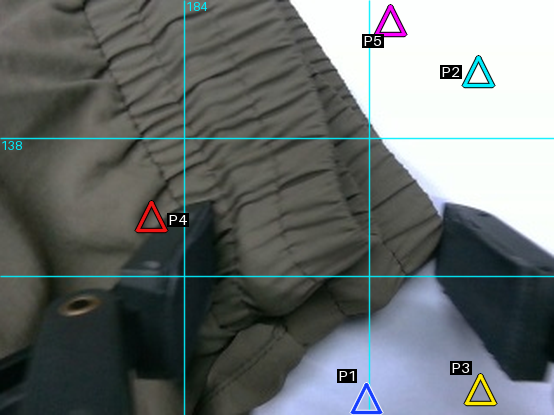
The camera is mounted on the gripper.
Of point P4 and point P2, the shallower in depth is point P4.
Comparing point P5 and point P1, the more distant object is point P5.
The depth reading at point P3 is 11.3 centimetres.
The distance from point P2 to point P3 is 10.6 centimetres.
